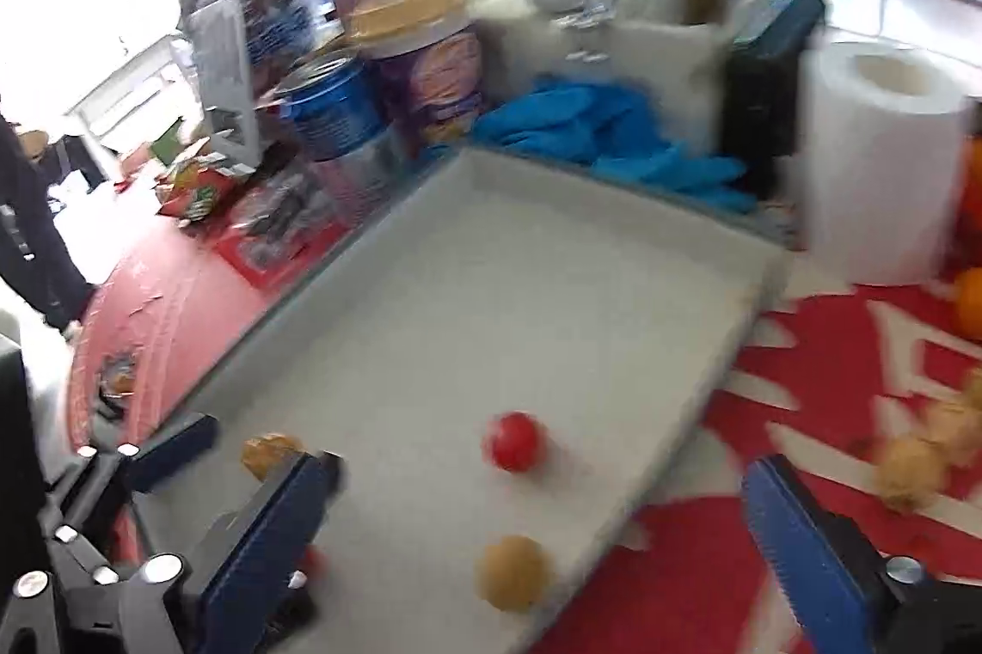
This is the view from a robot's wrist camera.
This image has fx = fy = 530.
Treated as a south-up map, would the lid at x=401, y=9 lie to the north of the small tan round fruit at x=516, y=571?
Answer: no
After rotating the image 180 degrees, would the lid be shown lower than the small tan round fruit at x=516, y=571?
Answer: yes
